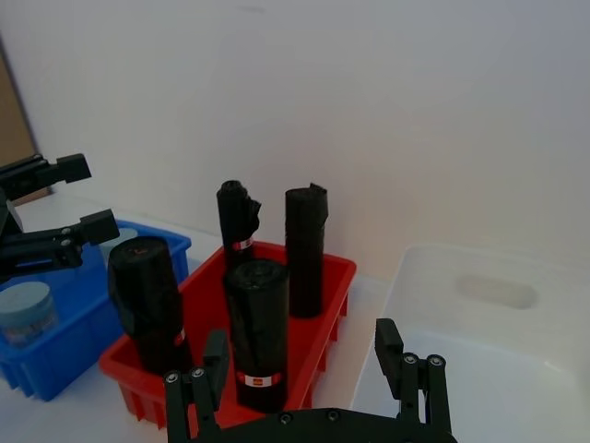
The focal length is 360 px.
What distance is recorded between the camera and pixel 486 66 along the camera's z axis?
371 millimetres

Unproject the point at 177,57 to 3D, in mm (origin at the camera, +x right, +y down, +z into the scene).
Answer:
(-171, -244, 536)

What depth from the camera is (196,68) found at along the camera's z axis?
53.0 cm

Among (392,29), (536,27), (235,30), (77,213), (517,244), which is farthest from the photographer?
(77,213)

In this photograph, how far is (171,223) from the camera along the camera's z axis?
2.279 feet

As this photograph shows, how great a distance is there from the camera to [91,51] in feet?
1.991

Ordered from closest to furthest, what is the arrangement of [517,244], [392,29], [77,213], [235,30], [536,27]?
[536,27]
[392,29]
[517,244]
[235,30]
[77,213]

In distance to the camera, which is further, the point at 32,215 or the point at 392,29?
the point at 32,215

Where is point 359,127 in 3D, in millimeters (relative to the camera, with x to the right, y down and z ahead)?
(85, -119, 458)

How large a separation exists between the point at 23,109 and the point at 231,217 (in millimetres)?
653

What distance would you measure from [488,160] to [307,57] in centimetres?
24.7

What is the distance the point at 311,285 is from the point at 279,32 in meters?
0.317

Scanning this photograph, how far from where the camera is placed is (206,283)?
1.446 feet

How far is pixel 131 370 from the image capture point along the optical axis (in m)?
0.300

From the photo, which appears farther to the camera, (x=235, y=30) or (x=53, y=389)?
(x=235, y=30)

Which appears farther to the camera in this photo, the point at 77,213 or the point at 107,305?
the point at 77,213

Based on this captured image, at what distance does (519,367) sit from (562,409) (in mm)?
50

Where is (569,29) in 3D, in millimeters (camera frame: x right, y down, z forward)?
(253, -177, 330)

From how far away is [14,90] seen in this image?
748 mm

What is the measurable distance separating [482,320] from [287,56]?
0.393 meters

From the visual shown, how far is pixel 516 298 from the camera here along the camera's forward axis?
1.238ft

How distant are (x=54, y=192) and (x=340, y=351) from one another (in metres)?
0.770

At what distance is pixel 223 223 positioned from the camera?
43.4cm
